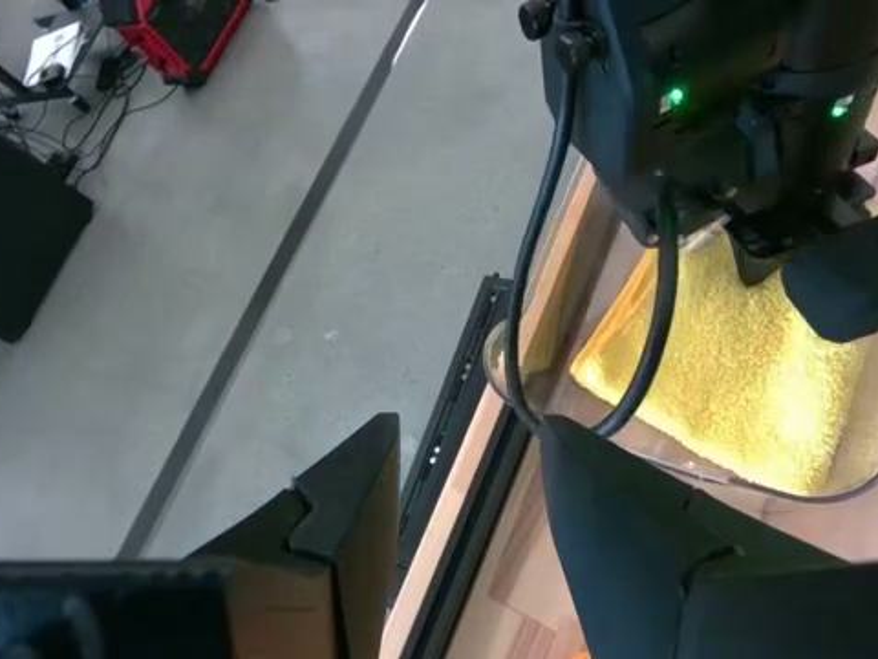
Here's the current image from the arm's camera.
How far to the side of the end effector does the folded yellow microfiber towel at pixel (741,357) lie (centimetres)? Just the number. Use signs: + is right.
17.0
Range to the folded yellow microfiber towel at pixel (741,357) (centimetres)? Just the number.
32.9
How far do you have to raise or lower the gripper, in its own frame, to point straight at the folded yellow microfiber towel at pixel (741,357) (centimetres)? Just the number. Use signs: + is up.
-6.9
